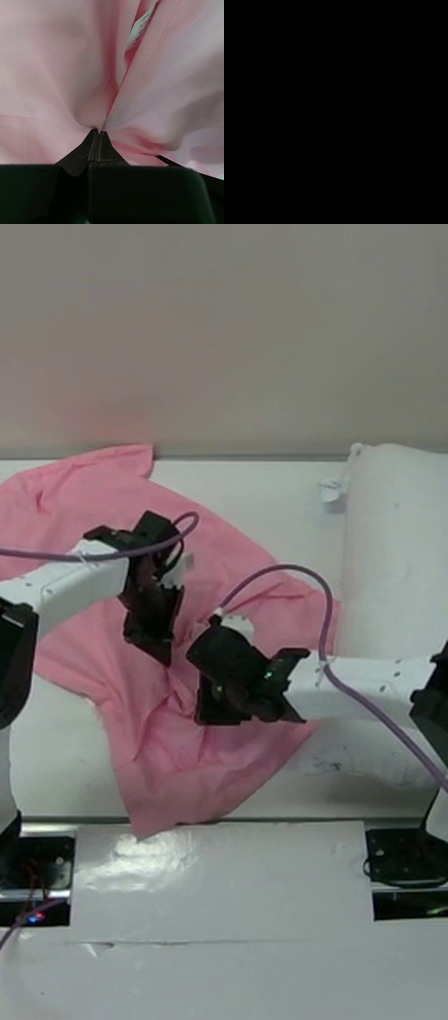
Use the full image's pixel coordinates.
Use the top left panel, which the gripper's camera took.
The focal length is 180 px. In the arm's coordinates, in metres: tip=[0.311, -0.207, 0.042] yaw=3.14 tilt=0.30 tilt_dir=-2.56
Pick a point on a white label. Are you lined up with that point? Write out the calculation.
White label: at (141, 27)
Going straight down, the gripper lands at: (91, 115)
Offset right in the image: about 0.038 m
Offset up in the image: about 0.073 m
Image right, in the arm's axes = (cos(yaw), sin(yaw)) = (cos(3.14), sin(3.14)) = (-1.000, 0.002)
Image up, in the arm's axes = (-sin(yaw), cos(yaw)) = (-0.002, -1.000)
Move = offset right * image right + offset up * image up = 0.038 * (-1.000, 0.002) + 0.073 * (-0.002, -1.000) = (-0.038, -0.073) m
Goal = tip + move = (0.311, -0.207) + (-0.038, -0.073) = (0.273, -0.280) m
Length of the move = sqrt((-0.038)^2 + (-0.073)^2) = 0.082 m
Lined up (within 0.02 m)? 0.082 >= 0.02, so no
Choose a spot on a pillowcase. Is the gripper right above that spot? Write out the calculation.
Pillowcase: at (26, 70)
Going straight down, the gripper lands at: (91, 115)
Offset right in the image: about -0.045 m
Offset up in the image: about 0.048 m
Image right, in the arm's axes = (cos(yaw), sin(yaw)) = (cos(3.14), sin(3.14)) = (-1.000, 0.002)
Image up, in the arm's axes = (-sin(yaw), cos(yaw)) = (-0.002, -1.000)
Move = offset right * image right + offset up * image up = -0.045 * (-1.000, 0.002) + 0.048 * (-0.002, -1.000) = (0.045, -0.048) m
Goal = tip + move = (0.311, -0.207) + (0.045, -0.048) = (0.356, -0.255) m
Length of the move = sqrt(0.045^2 + (-0.048)^2) = 0.066 m
Lined up (within 0.02 m)? 0.066 >= 0.02, so no
